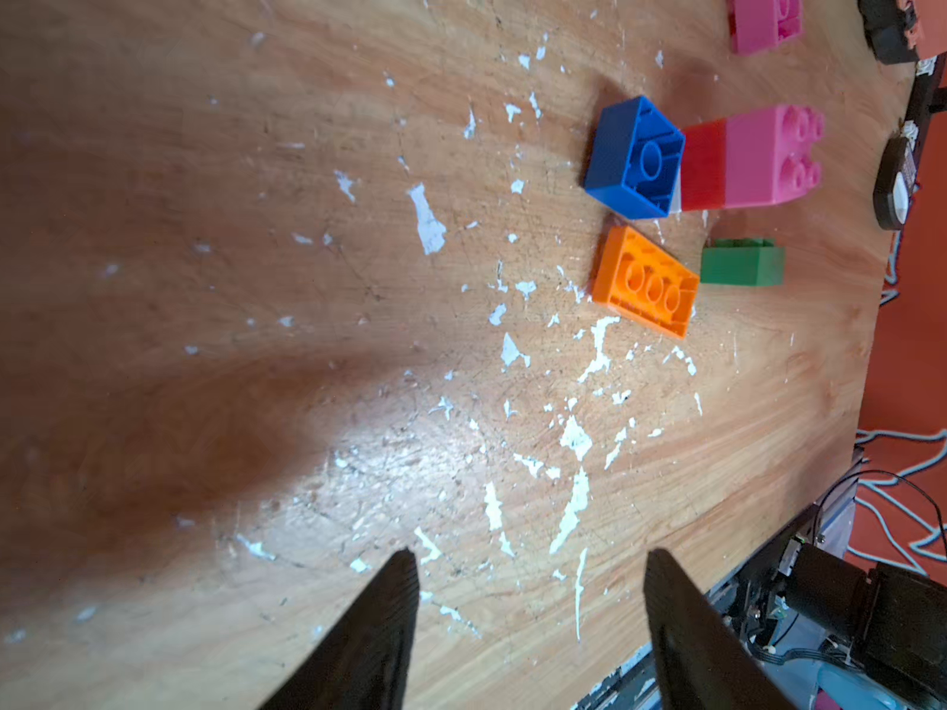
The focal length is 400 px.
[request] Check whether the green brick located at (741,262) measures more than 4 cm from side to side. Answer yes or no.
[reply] no
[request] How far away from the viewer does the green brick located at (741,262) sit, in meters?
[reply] 0.211 m
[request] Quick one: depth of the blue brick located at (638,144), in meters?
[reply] 0.152 m
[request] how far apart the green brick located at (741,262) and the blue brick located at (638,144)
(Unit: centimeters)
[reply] 9.8 cm
